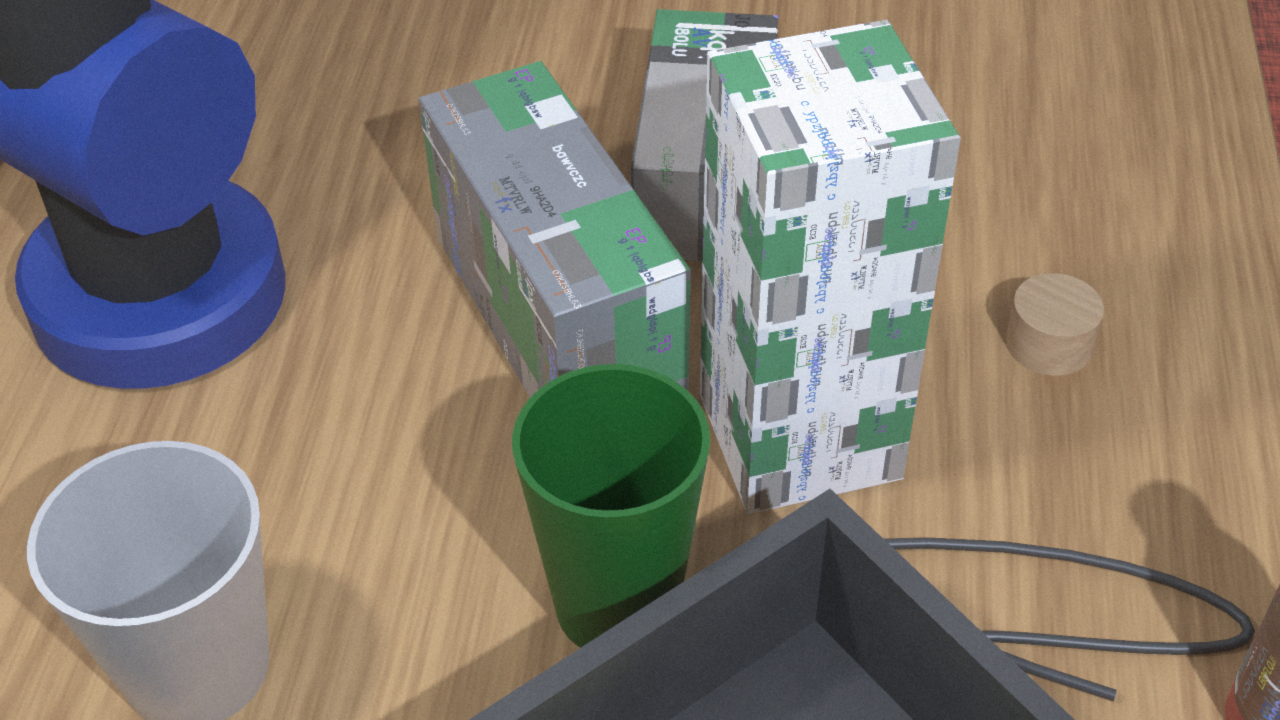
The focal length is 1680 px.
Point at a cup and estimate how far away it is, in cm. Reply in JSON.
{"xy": [609, 466], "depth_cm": 69.4}
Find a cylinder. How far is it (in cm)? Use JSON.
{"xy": [1054, 324], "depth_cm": 78.8}
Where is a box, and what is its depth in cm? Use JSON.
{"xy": [551, 232], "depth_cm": 73.7}
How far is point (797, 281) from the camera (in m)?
0.645
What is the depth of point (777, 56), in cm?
64.5
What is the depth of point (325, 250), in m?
0.867
